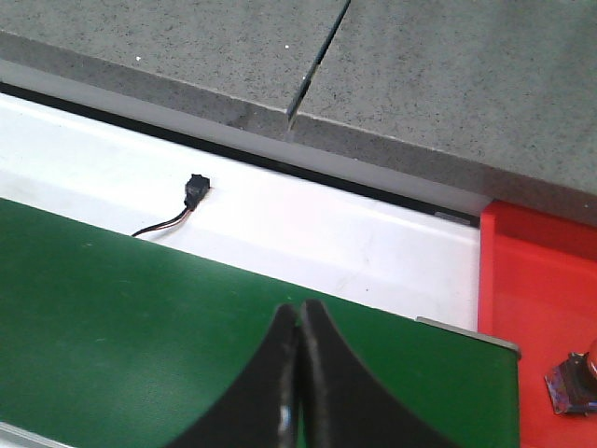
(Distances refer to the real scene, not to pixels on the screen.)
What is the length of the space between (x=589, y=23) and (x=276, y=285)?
602 millimetres

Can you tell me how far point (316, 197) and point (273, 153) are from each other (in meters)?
0.069

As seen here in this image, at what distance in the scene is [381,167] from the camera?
0.474 meters

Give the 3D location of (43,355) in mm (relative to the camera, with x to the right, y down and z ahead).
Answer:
(-164, 92, 302)

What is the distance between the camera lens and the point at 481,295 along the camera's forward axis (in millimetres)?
412

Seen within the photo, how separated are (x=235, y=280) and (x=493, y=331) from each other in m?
0.244

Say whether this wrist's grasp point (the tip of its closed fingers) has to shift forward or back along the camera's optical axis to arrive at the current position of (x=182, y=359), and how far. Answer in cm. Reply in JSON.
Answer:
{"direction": "forward", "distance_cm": 19.4}

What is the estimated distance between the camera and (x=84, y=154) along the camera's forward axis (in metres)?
0.515

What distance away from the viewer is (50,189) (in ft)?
1.570

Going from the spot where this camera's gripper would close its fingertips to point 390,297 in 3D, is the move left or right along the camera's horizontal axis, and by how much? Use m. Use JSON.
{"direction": "right", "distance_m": 0.087}

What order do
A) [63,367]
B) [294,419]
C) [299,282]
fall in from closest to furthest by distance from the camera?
[294,419], [63,367], [299,282]

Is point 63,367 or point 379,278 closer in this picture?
point 63,367

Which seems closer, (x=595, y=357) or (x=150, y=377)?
(x=150, y=377)

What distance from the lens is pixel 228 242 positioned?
457 mm

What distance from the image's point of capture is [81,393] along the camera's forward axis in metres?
0.290

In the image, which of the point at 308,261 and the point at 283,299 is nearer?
the point at 283,299

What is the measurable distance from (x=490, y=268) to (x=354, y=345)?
7.03 inches

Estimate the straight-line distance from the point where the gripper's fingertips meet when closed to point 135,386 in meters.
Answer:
0.222

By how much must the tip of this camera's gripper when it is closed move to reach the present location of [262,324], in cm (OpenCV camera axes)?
(-2.7, 4.8, 21.5)

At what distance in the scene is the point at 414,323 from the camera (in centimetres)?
34.3

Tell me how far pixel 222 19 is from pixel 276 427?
55.8cm

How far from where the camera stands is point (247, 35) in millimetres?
533

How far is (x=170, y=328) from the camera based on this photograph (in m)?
0.323

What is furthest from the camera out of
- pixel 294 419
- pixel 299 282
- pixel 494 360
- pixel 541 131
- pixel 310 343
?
pixel 541 131

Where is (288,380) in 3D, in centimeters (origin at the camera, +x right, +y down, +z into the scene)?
(-0.1, 2.8, 7.9)

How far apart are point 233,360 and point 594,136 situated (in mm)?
423

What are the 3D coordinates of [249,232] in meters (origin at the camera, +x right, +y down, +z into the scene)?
(-0.047, 0.020, 0.467)
